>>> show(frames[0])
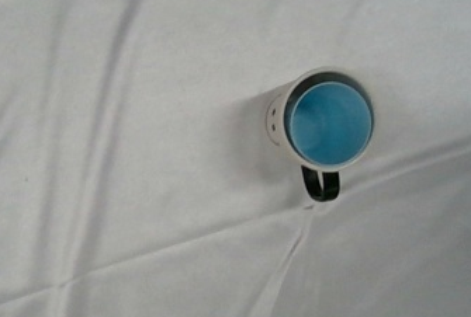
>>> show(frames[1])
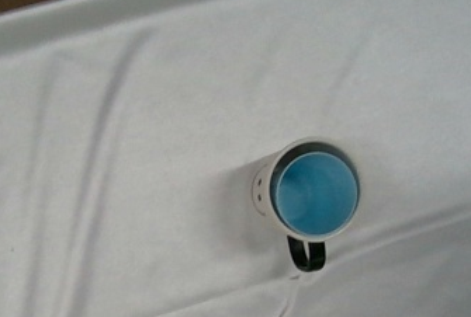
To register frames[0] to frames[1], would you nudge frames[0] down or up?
down
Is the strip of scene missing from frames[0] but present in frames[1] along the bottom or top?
top
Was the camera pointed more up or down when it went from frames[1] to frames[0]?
down
